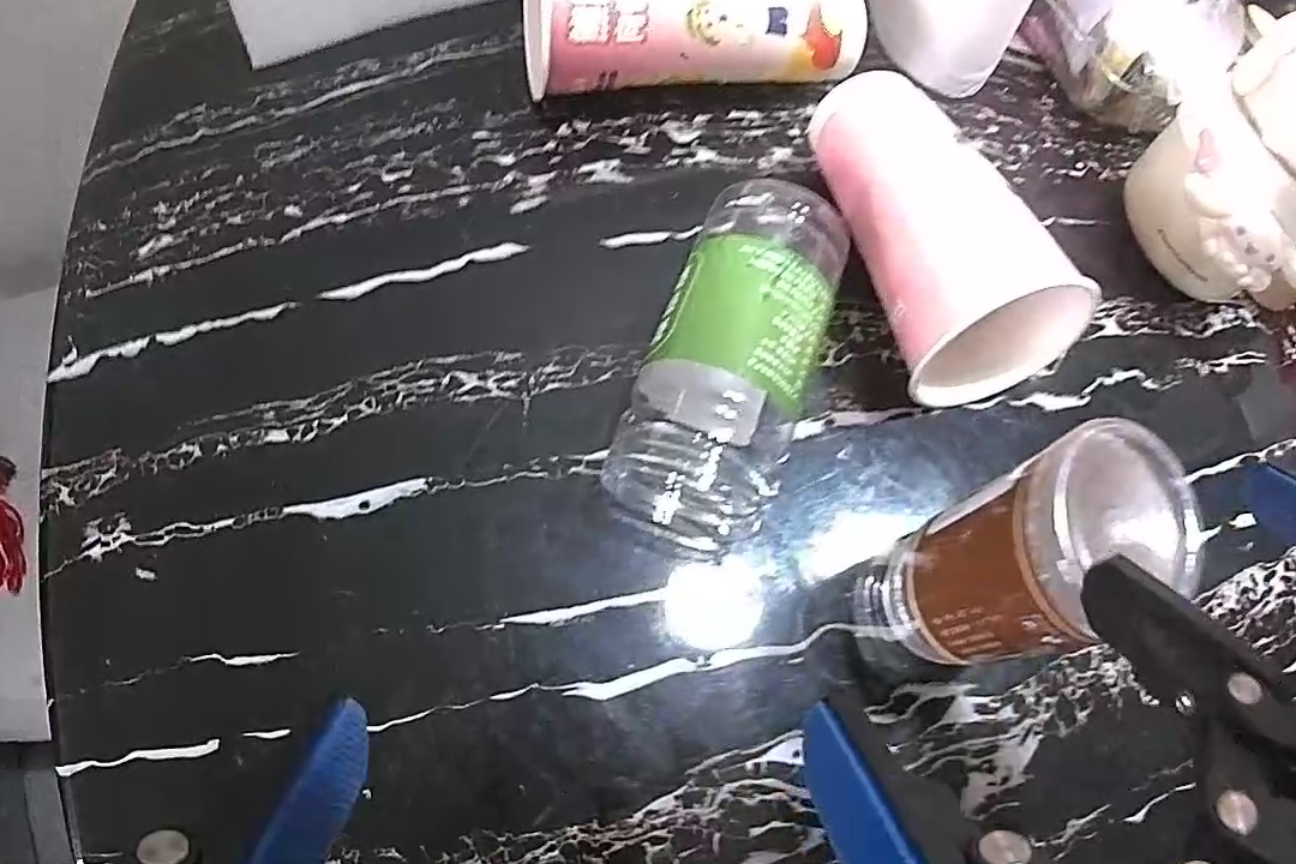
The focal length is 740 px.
How wide is the green label at <750, 303>, so I know how far to open the claw in cm? Answer: 5.4 cm.
How far are the pink paper cup at <983, 298> and the green label at <750, 303> from each other in cm? Answer: 8.3 cm.
What's the z-distance of the pink paper cup at <983, 298> from the camera in cm? Answer: 22.2 cm.
closer to camera: the green label at <750, 303> or the brown label at <976, 600>? Answer: The brown label.
